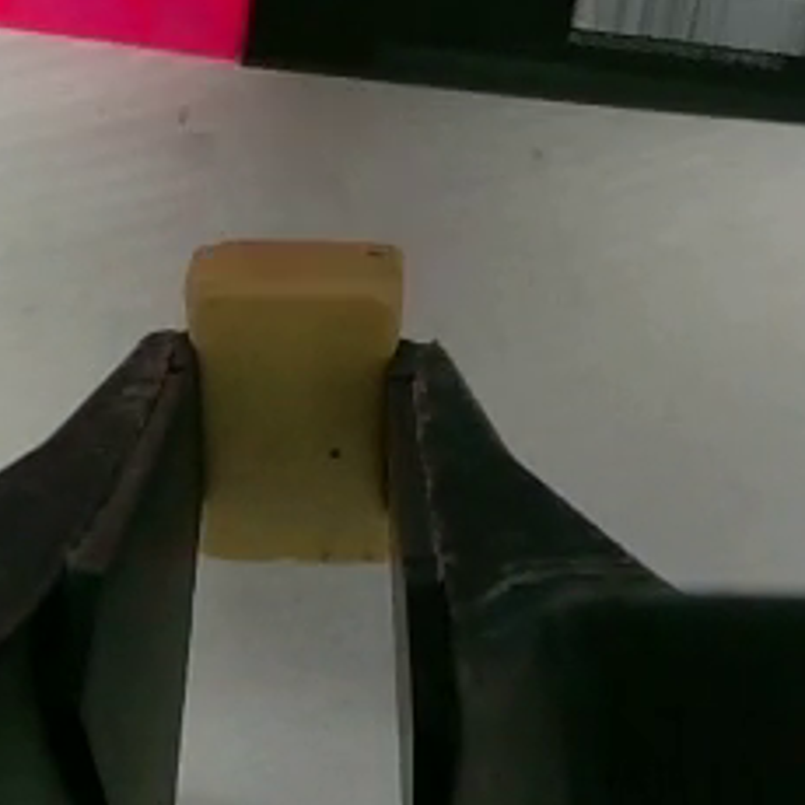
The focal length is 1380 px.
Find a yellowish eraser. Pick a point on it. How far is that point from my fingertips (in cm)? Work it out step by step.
Where the fingertips would meet: at (298, 371), depth ≈ 14.9 cm
Yellowish eraser: at (292, 323), depth ≈ 13.9 cm
Forward = object depth − fingertip depth = 13.9 − 14.9 = -1.0 cm
Right of the fingertips ≈ 0.0 cm
Down from the fingertips ≈ -0.6 cm
Straight-line distance = √(forward² + right² + down²) = √((-1.0)² + 0.0² + (-0.6)²) = 1.2 cm
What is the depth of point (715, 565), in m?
0.190
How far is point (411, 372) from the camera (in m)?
0.131
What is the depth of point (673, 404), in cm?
18.1
